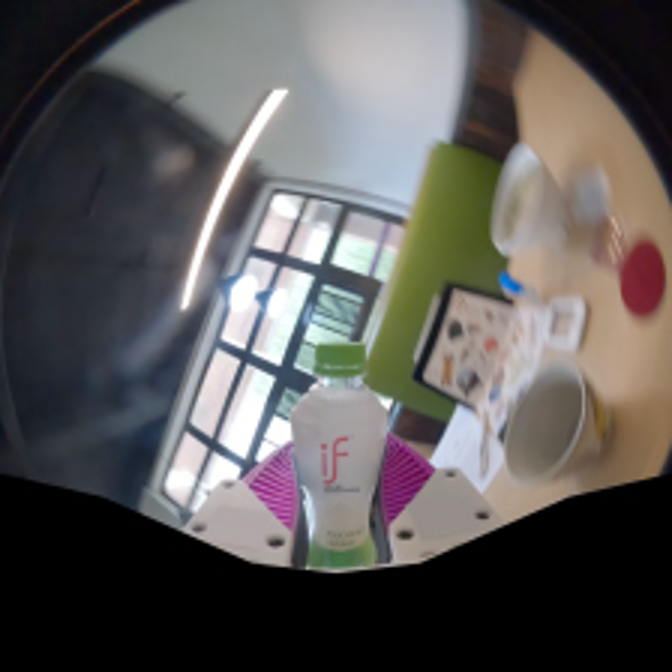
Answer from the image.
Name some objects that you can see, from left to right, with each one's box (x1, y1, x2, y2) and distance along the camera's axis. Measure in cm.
- green bench: [366, 144, 507, 423]; 102.6 cm
- tablet: [414, 285, 516, 408]; 52.6 cm
- white paper sheet: [429, 405, 504, 492]; 46.0 cm
- blue plastic object: [498, 270, 525, 297]; 35.7 cm

